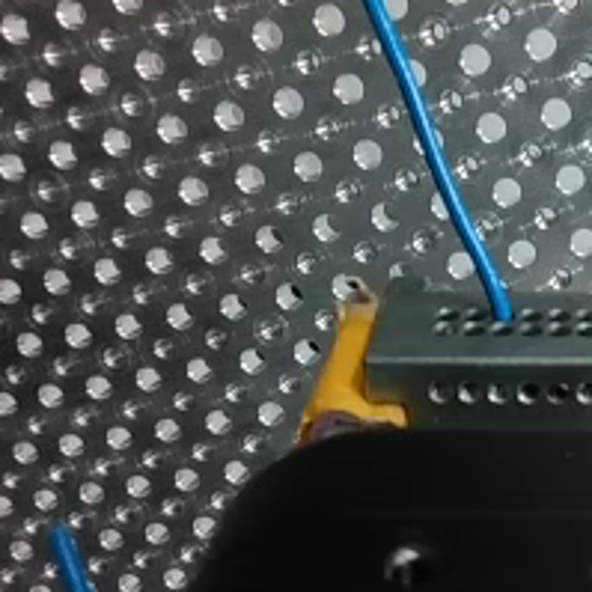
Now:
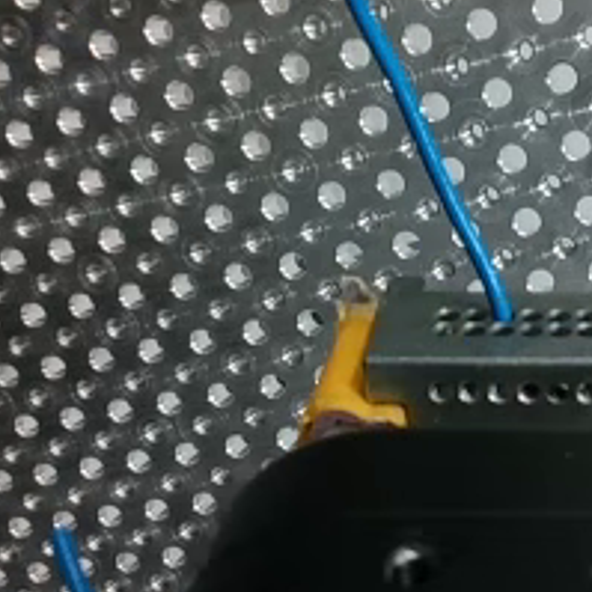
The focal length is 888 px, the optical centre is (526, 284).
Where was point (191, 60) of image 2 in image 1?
[162, 29]
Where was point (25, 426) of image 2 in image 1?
[2, 405]
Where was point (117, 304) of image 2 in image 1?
[93, 280]
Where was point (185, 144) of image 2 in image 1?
[158, 115]
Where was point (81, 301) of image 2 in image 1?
[57, 278]
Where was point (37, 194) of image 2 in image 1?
[8, 169]
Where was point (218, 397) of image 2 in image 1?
[198, 373]
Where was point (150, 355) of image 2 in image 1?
[127, 331]
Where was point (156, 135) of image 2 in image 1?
[127, 106]
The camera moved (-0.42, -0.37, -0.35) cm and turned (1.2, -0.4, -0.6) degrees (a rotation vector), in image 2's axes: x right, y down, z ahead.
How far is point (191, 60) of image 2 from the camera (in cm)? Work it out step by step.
In image 1: (162, 29)
Lens distortion: small
Without the rotation = (162, 29) rotated by (-1.2, 0.4, 0.6) degrees = (174, 46)
Shift in x = 174 - 191 = -17 px
Pixels from centre = 174 - 526 = -352 px
Depth = (focal length * move right - pixels from centre * move ahead) / shift = (888 * (-0.42) - (-352) * (-0.35)) / (-17) = (-372.96 - 123.2) / (-17) = -496.16 / (-17) = 29.2 cm
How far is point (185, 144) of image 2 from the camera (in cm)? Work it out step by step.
In image 1: (158, 115)
Lens distortion: small
Without the rotation = (158, 115) rotated by (-1.2, 0.4, 0.6) degrees = (168, 131)
Shift in x = 168 - 185 = -17 px
Pixels from centre = 168 - 526 = -358 px
Depth = (focal length * move right - pixels from centre * move ahead) / shift = (888 * (-0.42) - (-358) * (-0.35)) / (-17) = (-372.96 - 125.3) / (-17) = -498.26 / (-17) = 29.3 cm
